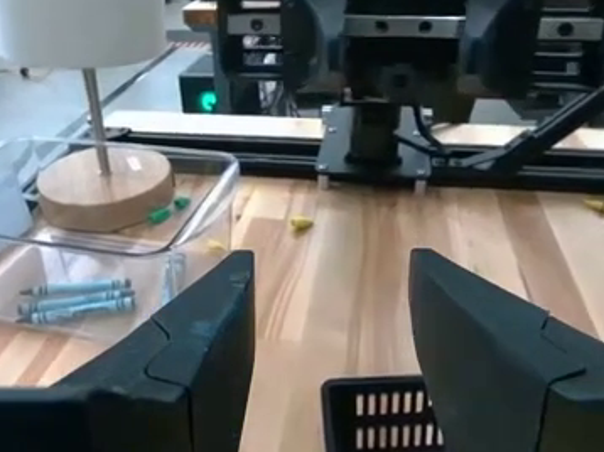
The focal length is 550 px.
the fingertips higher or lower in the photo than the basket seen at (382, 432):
higher
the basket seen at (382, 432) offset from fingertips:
4.6 centimetres to the right, 19.4 centimetres down and 15.7 centimetres forward
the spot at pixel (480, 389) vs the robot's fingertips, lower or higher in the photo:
lower
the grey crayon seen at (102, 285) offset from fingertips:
14.5 centimetres to the left, 14.9 centimetres down and 24.8 centimetres forward
